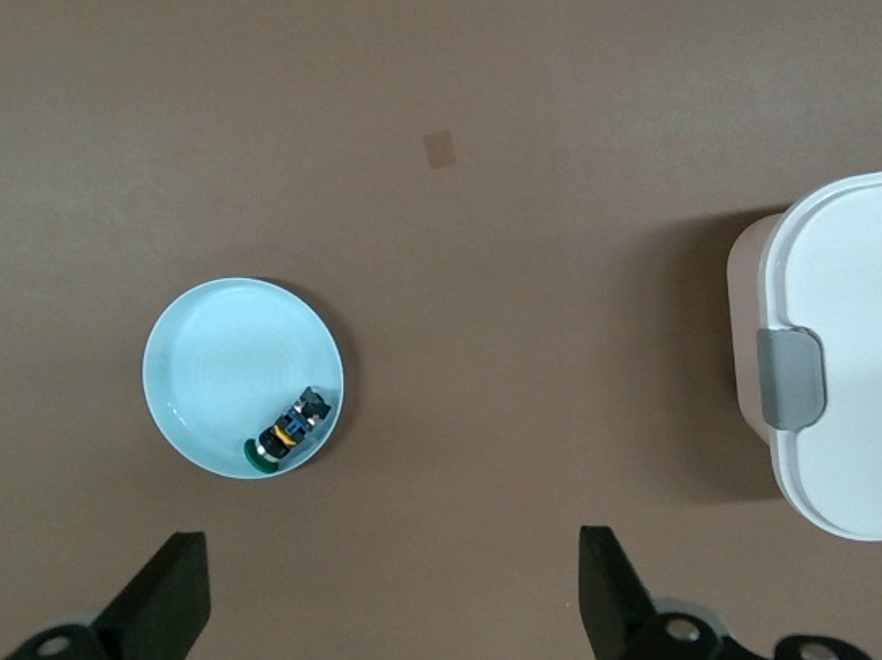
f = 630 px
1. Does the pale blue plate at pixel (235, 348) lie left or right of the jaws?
left
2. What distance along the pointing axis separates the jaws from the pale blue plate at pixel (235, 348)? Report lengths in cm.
40.8cm
